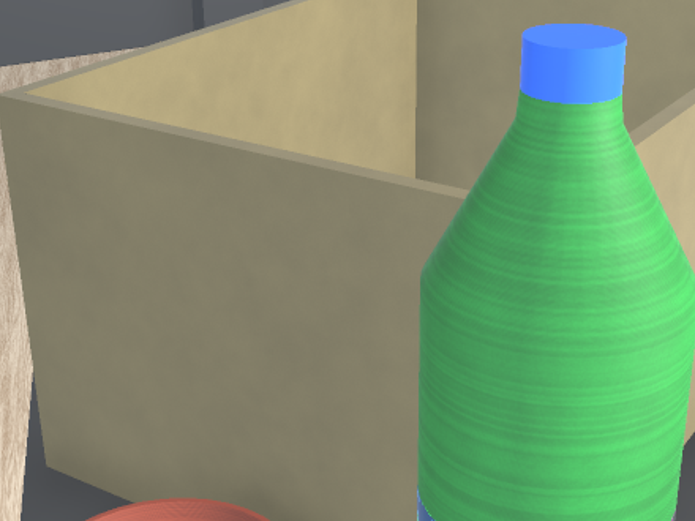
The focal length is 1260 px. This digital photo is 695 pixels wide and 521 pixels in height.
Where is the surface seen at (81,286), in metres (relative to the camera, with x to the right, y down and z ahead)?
(-0.137, 0.013, 0.651)

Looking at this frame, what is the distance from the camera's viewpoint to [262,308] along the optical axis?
1.912 ft

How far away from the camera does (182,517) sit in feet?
2.048

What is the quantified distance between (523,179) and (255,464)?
0.302 m

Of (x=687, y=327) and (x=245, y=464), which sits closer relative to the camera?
(x=687, y=327)

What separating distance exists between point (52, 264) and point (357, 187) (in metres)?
0.207

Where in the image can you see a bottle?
(553, 382)

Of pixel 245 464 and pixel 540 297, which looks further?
pixel 245 464

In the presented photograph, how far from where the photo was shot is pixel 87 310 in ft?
2.149

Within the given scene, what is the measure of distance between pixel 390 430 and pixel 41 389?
0.234 meters

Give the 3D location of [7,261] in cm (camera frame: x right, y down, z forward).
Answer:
(-74.4, 0.2, 278.1)

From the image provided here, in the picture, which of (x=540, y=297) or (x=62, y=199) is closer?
(x=540, y=297)

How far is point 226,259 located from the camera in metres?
0.585

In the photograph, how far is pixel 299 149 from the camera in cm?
85.1

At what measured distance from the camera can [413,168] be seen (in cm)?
98.7

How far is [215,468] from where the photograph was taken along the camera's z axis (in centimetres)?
64.2

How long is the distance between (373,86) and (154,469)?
1.178 feet

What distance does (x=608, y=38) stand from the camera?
1.191 ft
